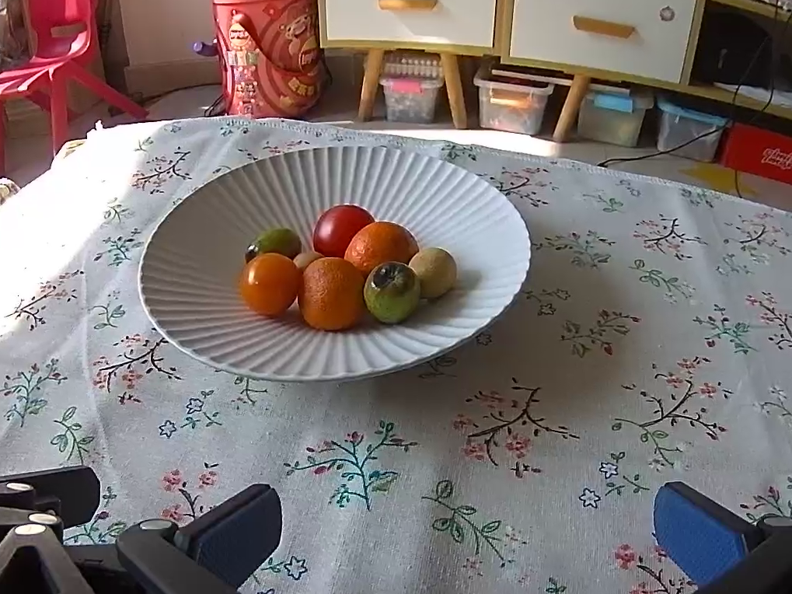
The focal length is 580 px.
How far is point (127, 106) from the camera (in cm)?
120.7
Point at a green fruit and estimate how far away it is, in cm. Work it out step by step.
Position in the image: (392, 290)
Endpoints: (392, 262), (392, 323)
Span in pixels = 323 − 262 = 61 px
Physical span ≈ 2.9 cm
Distance = focal length × physical span / span in pixels = 580 × 2.9 / 61 = 27.6 cm
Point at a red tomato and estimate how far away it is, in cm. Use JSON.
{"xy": [340, 223], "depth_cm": 31.7}
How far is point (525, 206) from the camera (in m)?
0.41
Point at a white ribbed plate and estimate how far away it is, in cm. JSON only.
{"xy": [193, 254], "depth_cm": 29.6}
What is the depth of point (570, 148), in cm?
121.1
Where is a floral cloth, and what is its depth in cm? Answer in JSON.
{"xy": [741, 349], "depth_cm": 31.7}
